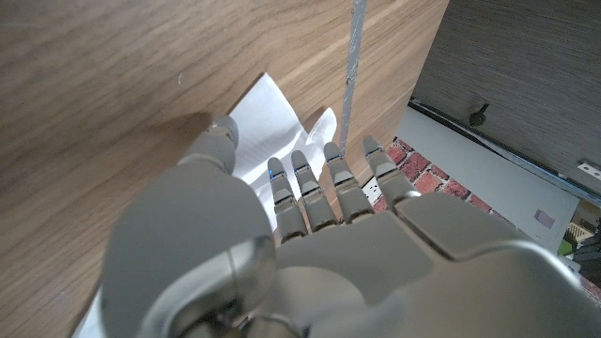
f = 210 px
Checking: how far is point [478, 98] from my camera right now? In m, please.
1.372 meters
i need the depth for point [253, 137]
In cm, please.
18.7 centimeters
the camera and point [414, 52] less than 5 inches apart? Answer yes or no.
no
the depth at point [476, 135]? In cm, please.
150.2 centimeters
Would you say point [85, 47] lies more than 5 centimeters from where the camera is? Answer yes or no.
yes
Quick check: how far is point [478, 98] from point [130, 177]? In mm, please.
1855 millimeters
